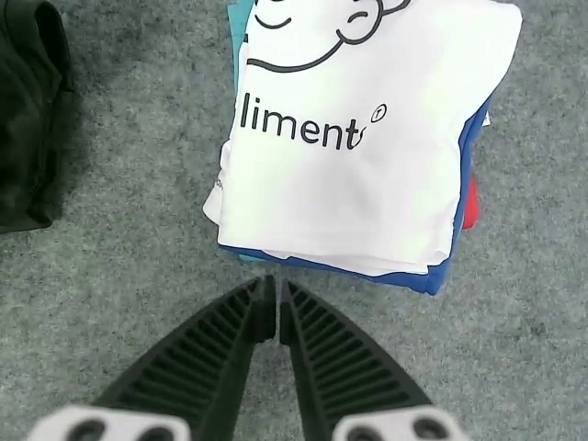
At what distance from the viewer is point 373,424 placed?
74 millimetres

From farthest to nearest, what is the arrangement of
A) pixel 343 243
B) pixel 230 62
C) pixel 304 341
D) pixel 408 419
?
pixel 230 62 → pixel 343 243 → pixel 304 341 → pixel 408 419

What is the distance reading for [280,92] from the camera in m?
0.224

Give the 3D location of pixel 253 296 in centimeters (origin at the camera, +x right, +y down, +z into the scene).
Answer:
(-1.1, 2.3, 12.3)

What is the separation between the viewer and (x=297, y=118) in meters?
0.227

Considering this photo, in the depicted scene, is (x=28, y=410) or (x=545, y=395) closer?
(x=28, y=410)

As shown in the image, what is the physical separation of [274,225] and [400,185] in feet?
0.233

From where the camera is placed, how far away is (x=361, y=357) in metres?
0.095

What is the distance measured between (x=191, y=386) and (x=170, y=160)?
206mm

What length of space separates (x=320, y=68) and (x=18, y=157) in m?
0.176

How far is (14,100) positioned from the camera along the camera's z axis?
23.1 centimetres

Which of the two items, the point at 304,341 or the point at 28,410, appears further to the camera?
the point at 28,410

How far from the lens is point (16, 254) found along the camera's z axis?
0.833ft

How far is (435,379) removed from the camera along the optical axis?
11.71 inches

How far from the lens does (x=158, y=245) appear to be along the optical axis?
0.877 feet

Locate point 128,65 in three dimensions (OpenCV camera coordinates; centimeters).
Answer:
(-10.5, -9.7, 26.9)

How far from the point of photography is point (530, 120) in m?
0.326

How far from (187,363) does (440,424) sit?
0.054 metres

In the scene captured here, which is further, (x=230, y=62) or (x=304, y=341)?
(x=230, y=62)

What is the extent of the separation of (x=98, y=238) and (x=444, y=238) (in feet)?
0.676

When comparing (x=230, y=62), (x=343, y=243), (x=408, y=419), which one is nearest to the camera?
(x=408, y=419)

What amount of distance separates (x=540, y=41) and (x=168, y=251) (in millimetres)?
326

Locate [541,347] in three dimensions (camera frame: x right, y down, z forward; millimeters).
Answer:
(188, 98, 314)
